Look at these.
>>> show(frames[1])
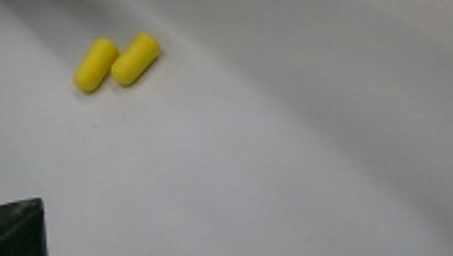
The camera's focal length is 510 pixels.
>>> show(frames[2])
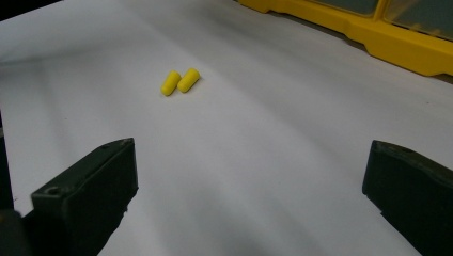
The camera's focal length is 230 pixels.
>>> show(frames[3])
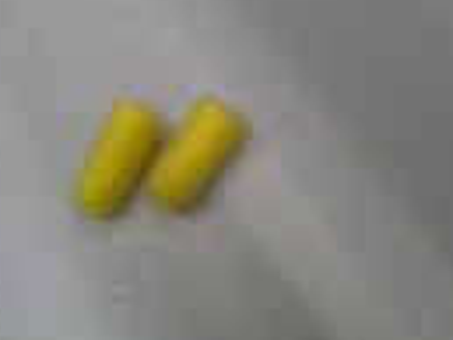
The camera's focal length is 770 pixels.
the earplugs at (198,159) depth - 16.4 centimeters
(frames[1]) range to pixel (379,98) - 19.8 centimeters
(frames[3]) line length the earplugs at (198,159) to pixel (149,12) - 5.1 centimeters
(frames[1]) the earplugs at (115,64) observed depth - 22.0 centimeters
